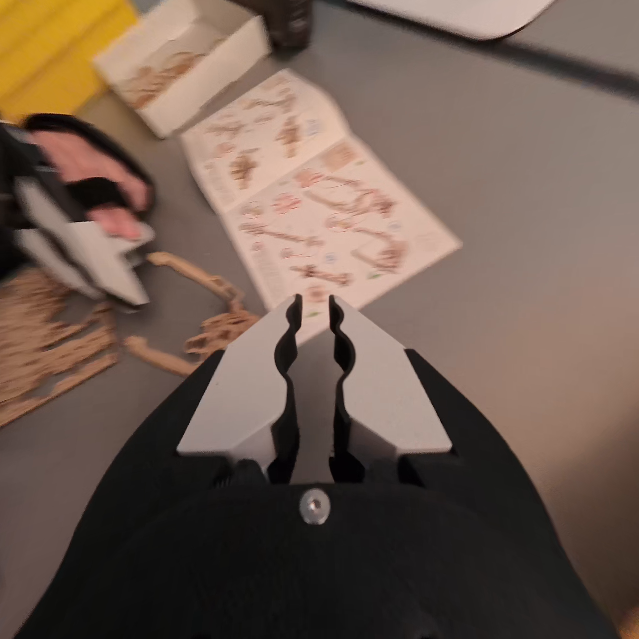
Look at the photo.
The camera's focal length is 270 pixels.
[INFO] pixel x=326, y=398 camera depth: 179 mm
[INFO] measured depth of pixel x=618, y=329: 150 mm
[INFO] nearest to cam (pixel x=577, y=188|pixel x=140, y=92): pixel x=577, y=188
[INFO] Euclidean pixel x=577, y=188–pixel x=493, y=448: 215 mm
[INFO] depth of pixel x=371, y=201: 220 mm
